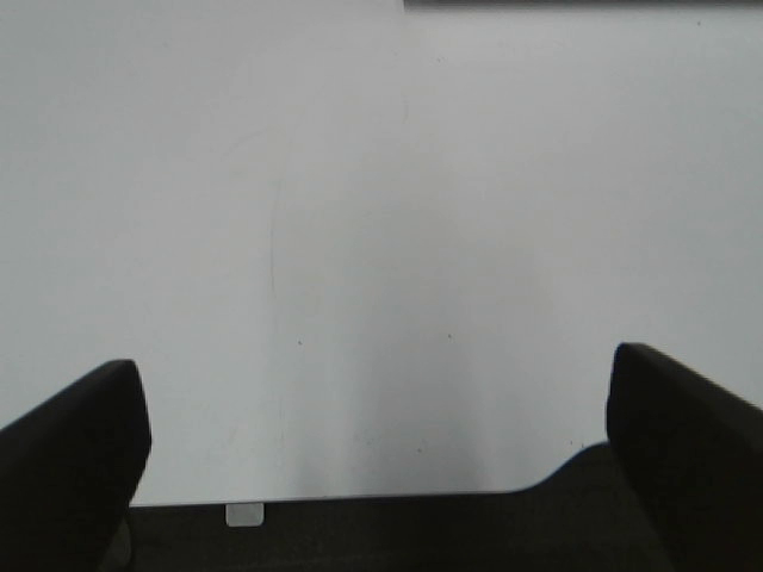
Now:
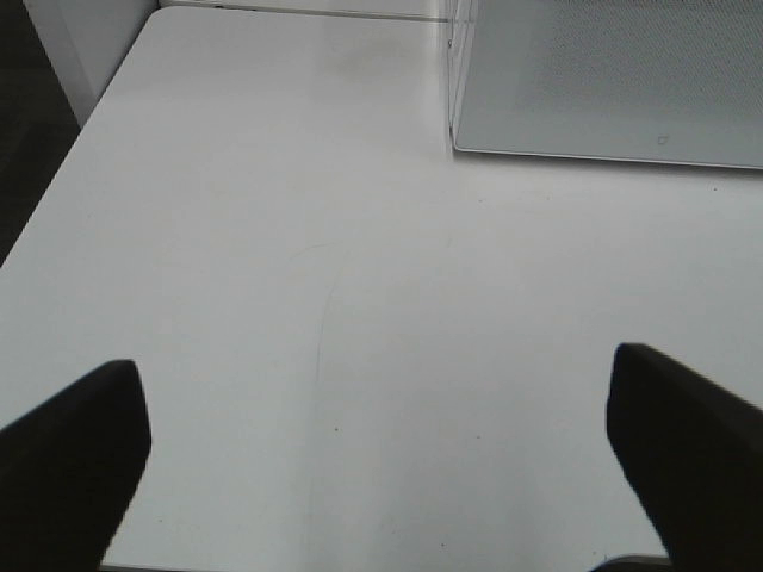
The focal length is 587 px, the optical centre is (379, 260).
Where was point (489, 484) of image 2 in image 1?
[463, 383]
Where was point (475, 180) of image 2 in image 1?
[431, 35]
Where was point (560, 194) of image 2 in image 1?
[530, 45]
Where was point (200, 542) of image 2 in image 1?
[167, 475]
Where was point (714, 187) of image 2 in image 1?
[700, 22]
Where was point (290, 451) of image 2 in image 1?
[251, 370]
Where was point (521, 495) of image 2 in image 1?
[496, 390]
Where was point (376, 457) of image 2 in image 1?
[343, 367]
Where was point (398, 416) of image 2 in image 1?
[364, 322]
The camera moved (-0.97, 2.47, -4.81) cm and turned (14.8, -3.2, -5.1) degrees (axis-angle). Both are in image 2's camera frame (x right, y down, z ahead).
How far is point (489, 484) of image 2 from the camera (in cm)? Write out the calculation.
Same point in image 1: (463, 383)
Lens distortion: small
With the camera's turn undone = (463, 383) rotated by (-14.8, 3.2, 5.1) degrees = (487, 566)
Shift in y = 566 - 484 = 82 px
Pixels from centre = 566 - 260 = 306 px
Depth = (focal length × move down - pixels from centre × move ahead) / shift = (587 × 2.47 - 306 × (-4.81)) / 82 = (1449.89 - (-1471.86)) / 82 = 2921.75 / 82 = 35.6 cm
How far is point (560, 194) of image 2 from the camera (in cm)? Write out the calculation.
Same point in image 1: (530, 45)
Lens distortion: small
With the camera's turn undone = (530, 45) rotated by (-14.8, 3.2, 5.1) degrees = (568, 218)
Shift in y = 218 - 194 = 24 px
Pixels from centre = 218 - 260 = -42 px
Depth = (focal length × move down - pixels from centre × move ahead) / shift = (587 × 2.47 - (-42) × (-4.81)) / 24 = (1449.89 - 202.02) / 24 = 1247.87 / 24 = 52.0 cm
